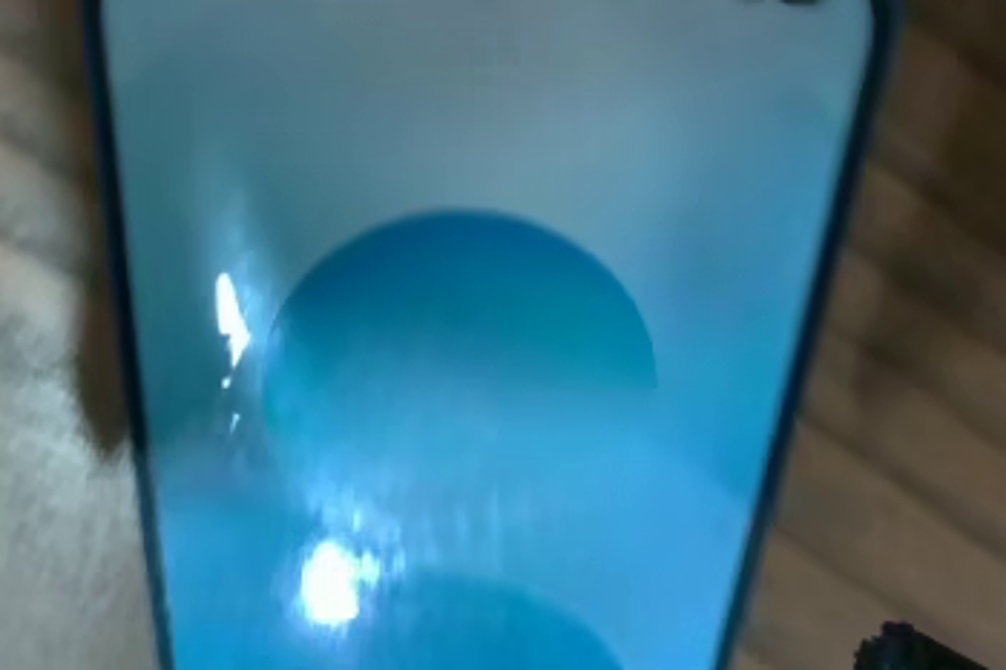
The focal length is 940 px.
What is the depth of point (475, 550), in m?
0.12
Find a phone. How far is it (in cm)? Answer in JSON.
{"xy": [484, 125], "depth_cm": 9.3}
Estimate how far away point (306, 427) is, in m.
0.11
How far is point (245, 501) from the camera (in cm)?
11.3
